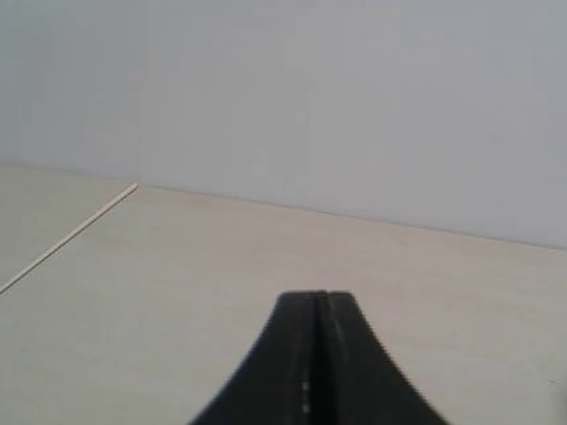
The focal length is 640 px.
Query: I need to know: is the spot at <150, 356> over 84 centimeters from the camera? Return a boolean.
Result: false
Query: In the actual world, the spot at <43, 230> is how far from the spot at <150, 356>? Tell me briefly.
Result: It's about 23.5 centimeters.
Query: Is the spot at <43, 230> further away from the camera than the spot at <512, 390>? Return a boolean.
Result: true
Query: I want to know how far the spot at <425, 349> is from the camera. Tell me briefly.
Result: The camera is 50.4 centimeters from the spot at <425, 349>.
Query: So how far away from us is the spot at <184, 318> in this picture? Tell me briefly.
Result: 52.8 centimeters, roughly.
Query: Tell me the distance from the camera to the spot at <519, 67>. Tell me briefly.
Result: Approximately 59.0 centimeters.
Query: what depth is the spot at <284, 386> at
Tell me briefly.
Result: Somewhere near 8.5 centimeters.
